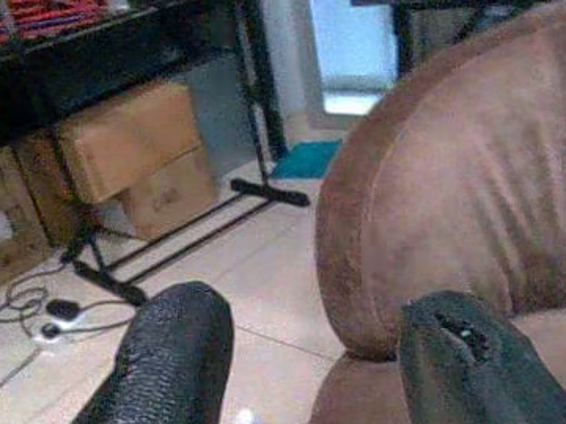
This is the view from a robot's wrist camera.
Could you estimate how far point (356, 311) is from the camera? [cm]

The camera is 76.6 cm from point (356, 311).

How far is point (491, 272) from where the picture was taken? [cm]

80.8 cm.

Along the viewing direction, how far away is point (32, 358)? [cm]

Its depth is about 160.1 cm.

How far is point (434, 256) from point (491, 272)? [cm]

9.4 cm or so.

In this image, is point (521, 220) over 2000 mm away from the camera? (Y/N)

N

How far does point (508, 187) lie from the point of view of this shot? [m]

The camera is 0.795 m from point (508, 187).

